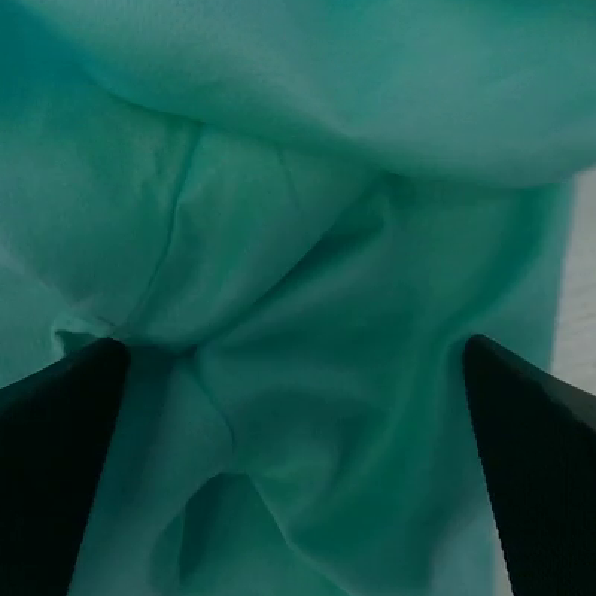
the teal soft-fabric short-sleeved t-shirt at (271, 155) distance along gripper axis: 2.7 centimetres
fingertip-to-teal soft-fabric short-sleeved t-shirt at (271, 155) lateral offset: 0.2 centimetres to the left
